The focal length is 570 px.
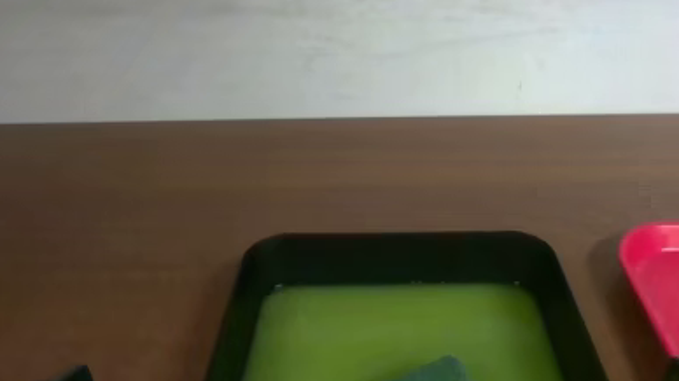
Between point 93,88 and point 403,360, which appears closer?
point 403,360

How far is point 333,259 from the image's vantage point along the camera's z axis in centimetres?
37.1

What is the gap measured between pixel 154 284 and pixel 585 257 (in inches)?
11.75

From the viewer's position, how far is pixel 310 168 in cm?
52.9

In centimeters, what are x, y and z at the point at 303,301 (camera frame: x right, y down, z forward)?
(-2.2, 7.1, 36.5)

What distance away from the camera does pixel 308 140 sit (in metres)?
0.583

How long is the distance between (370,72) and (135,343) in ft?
1.217

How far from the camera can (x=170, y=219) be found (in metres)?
0.466

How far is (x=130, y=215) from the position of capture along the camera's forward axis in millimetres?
472

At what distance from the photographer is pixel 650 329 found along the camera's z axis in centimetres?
32.6

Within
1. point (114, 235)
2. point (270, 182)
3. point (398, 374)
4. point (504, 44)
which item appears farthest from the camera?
point (504, 44)

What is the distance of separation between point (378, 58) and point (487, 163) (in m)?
0.168

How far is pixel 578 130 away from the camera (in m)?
0.572

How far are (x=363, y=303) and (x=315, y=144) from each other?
247mm

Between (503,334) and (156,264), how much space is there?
24.2cm

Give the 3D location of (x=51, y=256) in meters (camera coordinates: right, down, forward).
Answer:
(-0.209, 0.048, 0.429)

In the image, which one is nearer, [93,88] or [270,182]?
[270,182]

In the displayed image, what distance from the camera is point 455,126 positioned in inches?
23.28

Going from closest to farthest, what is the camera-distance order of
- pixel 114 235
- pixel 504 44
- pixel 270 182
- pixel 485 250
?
pixel 485 250, pixel 114 235, pixel 270 182, pixel 504 44

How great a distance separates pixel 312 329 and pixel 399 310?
0.055m

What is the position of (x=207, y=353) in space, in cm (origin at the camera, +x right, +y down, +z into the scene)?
(-7.6, 9.5, 33.5)

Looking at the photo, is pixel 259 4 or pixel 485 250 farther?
pixel 259 4

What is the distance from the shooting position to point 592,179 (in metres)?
0.484
